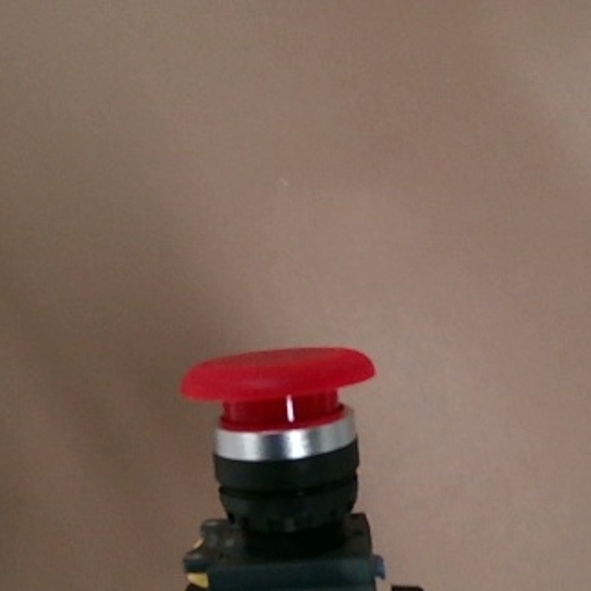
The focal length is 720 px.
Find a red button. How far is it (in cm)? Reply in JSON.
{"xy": [280, 389], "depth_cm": 13.7}
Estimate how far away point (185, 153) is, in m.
0.388
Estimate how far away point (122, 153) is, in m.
0.386
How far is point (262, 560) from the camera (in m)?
0.137
